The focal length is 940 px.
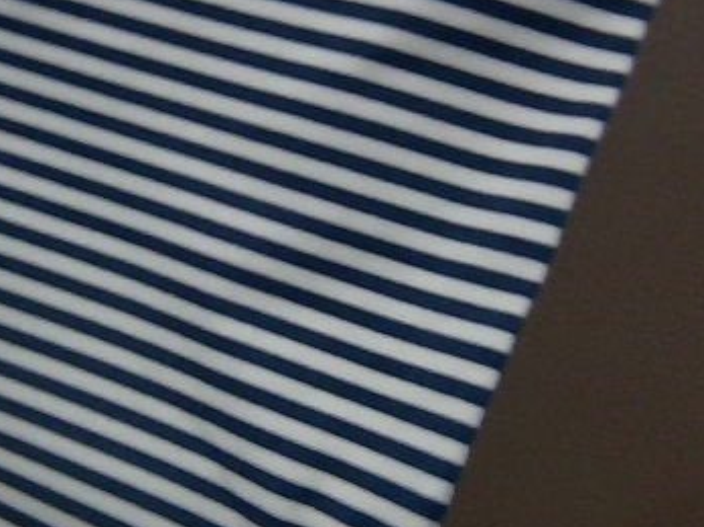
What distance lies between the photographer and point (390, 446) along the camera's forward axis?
0.621ft

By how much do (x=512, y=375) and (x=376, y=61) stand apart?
70 mm

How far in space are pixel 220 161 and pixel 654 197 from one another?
0.087 m

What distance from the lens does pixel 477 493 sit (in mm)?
197

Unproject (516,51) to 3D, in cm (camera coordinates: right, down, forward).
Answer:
(3.3, -4.3, 19.4)

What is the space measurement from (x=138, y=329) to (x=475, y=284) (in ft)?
0.231

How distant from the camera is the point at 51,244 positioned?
0.649 ft

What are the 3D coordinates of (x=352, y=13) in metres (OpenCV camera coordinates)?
(0.000, -0.052, 0.197)

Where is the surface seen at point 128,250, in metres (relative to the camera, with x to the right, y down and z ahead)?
(-0.048, -0.003, 0.197)

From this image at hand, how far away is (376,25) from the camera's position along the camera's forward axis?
0.644ft

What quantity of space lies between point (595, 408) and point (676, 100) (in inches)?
2.45

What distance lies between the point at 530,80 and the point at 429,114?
21mm

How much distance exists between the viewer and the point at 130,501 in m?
0.193

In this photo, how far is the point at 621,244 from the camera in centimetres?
19.2

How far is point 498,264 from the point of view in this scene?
192 mm

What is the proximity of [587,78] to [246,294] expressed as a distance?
0.265 ft

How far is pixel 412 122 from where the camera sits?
195 mm

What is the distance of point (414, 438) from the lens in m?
0.189
